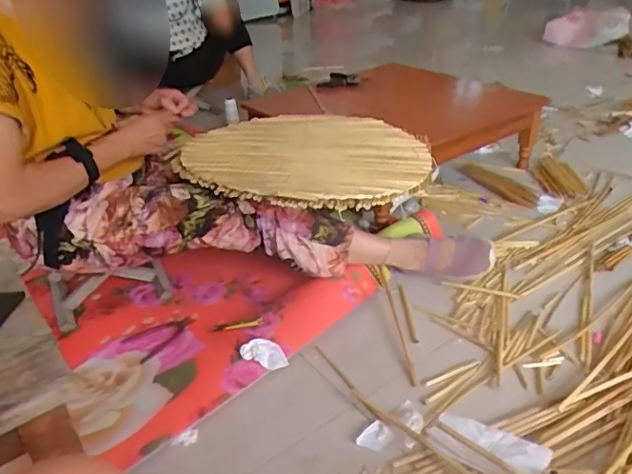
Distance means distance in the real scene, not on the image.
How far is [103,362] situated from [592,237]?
1203 millimetres

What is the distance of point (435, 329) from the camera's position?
3.673ft

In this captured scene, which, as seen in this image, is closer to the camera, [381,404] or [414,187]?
[381,404]

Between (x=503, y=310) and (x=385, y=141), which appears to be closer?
(x=503, y=310)

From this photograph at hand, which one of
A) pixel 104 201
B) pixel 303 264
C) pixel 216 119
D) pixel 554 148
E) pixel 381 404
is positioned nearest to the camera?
pixel 381 404

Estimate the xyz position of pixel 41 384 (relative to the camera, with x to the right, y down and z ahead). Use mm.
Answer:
(-226, 121, 437)

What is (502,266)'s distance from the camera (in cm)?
126.5

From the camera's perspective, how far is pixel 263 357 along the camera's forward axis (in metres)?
1.032

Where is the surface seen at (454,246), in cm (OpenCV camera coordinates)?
(30.9, 2.0, 118.2)

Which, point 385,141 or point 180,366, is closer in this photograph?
point 180,366

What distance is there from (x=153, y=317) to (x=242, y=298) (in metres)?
0.203

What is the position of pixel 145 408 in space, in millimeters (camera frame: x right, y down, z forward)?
(-308, 310, 956)

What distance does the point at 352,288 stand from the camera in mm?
1185

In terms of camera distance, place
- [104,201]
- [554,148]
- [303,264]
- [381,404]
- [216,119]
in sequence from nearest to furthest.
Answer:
[381,404] < [104,201] < [303,264] < [554,148] < [216,119]

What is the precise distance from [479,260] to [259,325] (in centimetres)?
48.7

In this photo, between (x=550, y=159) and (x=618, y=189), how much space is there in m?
0.237

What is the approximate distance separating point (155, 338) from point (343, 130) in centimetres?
65.0

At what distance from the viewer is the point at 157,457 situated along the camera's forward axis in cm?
87.9

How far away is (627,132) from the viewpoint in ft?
6.406

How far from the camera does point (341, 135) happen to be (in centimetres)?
126.9

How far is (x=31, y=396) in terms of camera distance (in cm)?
42.6

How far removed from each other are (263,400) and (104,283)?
534mm

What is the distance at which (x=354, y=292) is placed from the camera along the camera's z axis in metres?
1.188
